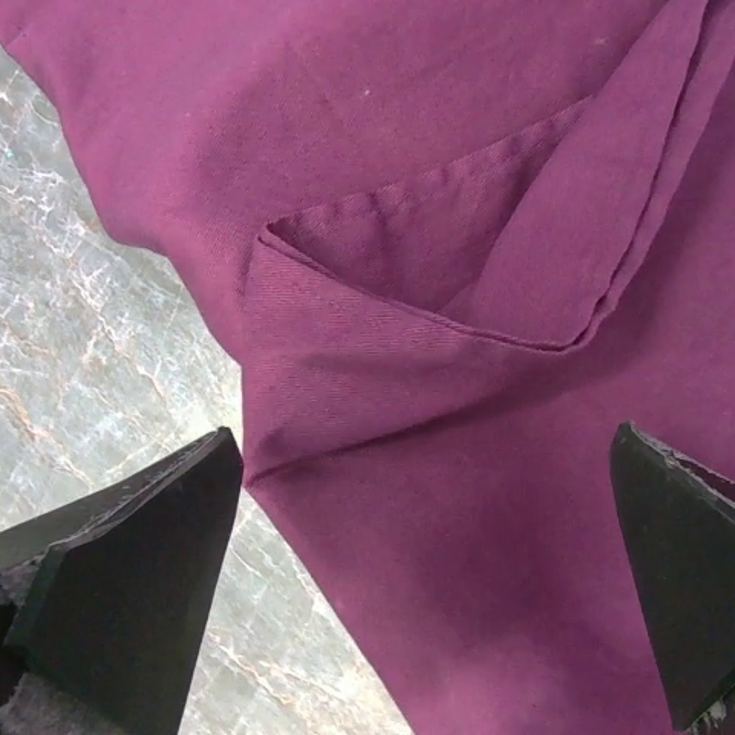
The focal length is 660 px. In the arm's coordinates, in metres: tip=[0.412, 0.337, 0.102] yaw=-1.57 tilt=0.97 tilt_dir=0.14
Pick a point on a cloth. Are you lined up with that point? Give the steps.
Cloth: pixel (535, 221)
Spot straight below the gripper: (439, 440)
Offset right in the image ≈ 0.025 m
Offset up in the image ≈ 0.056 m
Image right, in the arm's axes = (cos(yaw), sin(yaw)) = (cos(-1.57), sin(-1.57)) = (0.001, -1.000)
Image up, in the arm's axes = (-sin(yaw), cos(yaw)) = (1.000, 0.001)
Move = offset right × image right + offset up × image up = 0.025 × (0.001, -1.000) + 0.056 × (1.000, 0.001) = (0.056, -0.025) m
Target = tip + move = (0.412, 0.337) + (0.056, -0.025) = (0.468, 0.312) m
Length of the move = √(0.056² + (-0.025)²) = 0.061 m
Lined up (within 0.02 m)? 0.061 ≥ 0.02, so no
